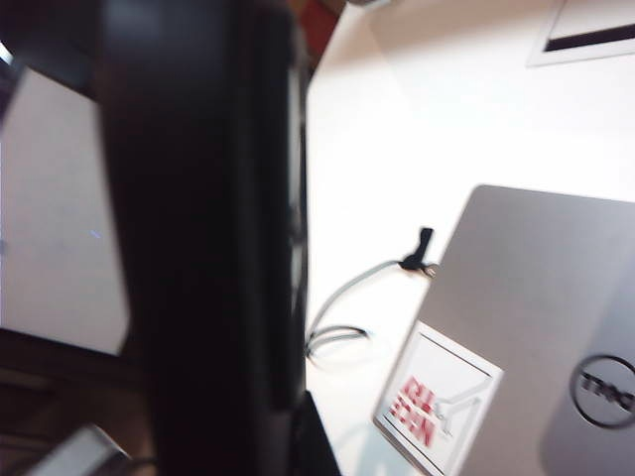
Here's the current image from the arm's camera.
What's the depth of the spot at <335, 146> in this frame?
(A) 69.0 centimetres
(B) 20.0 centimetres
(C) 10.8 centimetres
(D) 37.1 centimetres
A
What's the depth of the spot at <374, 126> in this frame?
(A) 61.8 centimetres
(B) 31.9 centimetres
A
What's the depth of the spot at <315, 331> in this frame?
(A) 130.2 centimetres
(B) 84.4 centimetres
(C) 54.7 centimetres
C
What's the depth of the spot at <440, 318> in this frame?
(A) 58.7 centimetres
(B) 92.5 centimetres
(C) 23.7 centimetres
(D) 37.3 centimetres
D
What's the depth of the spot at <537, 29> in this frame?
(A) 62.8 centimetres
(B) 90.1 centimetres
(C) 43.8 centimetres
C
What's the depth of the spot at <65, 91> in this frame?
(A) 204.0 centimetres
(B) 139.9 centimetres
A
